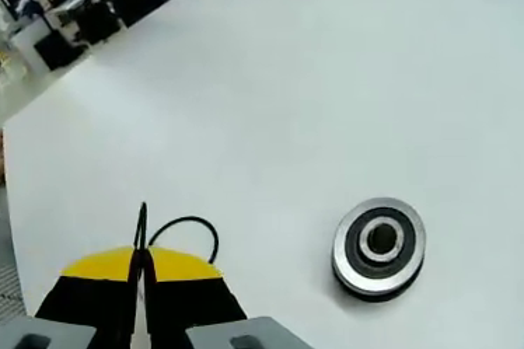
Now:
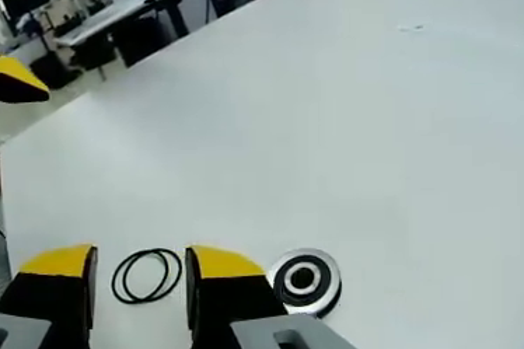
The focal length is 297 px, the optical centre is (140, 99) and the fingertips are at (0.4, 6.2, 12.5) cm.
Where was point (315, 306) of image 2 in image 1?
[399, 278]
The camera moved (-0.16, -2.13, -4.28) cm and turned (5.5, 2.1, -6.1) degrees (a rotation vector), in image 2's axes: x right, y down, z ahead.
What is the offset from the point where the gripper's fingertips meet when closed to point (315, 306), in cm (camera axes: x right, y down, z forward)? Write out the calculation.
Same point in image 1: (399, 278)
Lens distortion: too large to triangulate
Estimated depth ≈ 9.9 cm
Right of the camera ≈ 8.5 cm
Down from the camera ≈ 10.0 cm
Offset = (right, down, depth) - fingertips = (8.5, 10.0, 9.9) - (0.4, 6.2, 12.5) = (8.1, 3.8, -2.6) cm
Is that point where the fingertips would close? no
